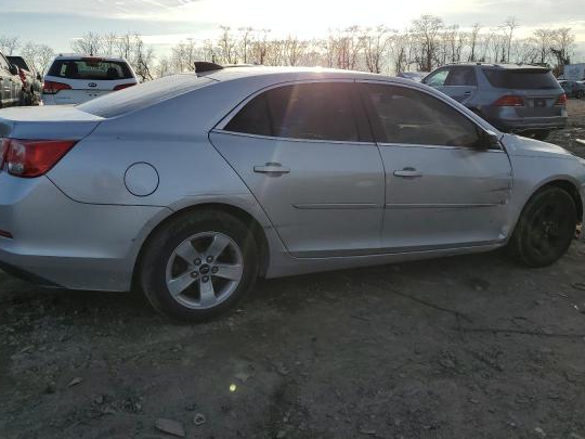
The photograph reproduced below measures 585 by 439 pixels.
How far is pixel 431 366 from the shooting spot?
317 cm

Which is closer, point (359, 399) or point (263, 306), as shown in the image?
point (359, 399)

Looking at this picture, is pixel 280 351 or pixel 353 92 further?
pixel 353 92

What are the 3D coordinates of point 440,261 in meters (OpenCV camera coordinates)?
(1.26, 0.36, 4.84)

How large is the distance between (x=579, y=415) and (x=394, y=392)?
2.89ft

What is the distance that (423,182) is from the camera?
13.0ft

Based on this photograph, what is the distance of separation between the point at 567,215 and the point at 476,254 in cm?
81

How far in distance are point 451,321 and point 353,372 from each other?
0.99 metres

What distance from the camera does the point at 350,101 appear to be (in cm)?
386

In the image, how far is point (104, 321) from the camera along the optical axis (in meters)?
3.49

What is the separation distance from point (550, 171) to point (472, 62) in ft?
25.2

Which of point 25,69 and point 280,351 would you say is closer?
point 280,351

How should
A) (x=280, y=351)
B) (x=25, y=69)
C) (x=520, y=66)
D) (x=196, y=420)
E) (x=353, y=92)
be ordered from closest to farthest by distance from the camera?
(x=196, y=420) < (x=280, y=351) < (x=353, y=92) < (x=520, y=66) < (x=25, y=69)

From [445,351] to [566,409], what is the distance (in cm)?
70

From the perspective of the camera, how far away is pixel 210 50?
50269 millimetres

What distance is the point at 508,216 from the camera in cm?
446

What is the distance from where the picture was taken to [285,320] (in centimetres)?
364

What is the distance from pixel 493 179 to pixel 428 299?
1063 mm

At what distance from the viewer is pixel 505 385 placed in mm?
3023

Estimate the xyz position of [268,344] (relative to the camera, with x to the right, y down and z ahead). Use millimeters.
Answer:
(-144, 733, 3330)

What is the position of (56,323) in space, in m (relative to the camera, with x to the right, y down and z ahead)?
(-1.44, 0.64, 3.43)

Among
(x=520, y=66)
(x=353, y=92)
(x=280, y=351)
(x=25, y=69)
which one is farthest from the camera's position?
(x=25, y=69)

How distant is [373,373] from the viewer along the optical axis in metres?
3.08
